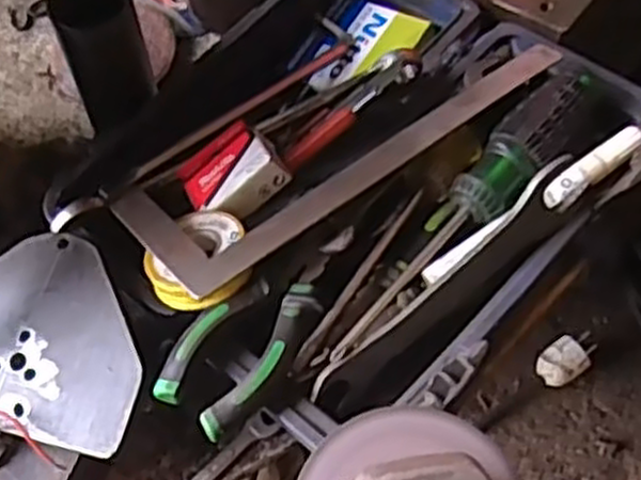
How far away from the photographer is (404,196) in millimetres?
446

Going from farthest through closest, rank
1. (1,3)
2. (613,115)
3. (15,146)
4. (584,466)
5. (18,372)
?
(584,466), (1,3), (15,146), (613,115), (18,372)

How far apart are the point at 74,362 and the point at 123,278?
2.06 inches

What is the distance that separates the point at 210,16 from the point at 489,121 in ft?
0.792

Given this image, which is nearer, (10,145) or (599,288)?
(10,145)

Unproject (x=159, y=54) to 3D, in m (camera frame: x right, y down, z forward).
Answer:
(-0.113, -0.130, 0.585)

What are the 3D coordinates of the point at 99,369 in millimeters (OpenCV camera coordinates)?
(-108, 64, 403)

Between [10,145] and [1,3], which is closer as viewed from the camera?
[10,145]

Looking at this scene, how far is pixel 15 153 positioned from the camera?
22.36 inches

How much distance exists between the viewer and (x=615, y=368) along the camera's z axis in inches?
31.12

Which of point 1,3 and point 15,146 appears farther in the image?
point 1,3

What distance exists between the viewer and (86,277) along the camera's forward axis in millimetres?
424

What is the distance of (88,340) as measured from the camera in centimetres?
41.0

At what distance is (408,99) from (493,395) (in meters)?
0.394

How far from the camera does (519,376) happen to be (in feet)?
2.588

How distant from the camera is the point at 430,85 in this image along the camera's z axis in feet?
1.593

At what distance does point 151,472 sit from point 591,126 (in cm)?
30.7

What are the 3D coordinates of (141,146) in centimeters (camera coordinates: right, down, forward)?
(-10.6, -5.5, 49.1)

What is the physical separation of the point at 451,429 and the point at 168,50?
0.373 meters

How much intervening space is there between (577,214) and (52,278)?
0.274 metres

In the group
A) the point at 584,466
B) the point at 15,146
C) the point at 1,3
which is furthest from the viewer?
the point at 584,466

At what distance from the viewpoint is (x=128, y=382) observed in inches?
15.57

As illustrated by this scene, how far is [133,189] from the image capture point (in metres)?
0.454
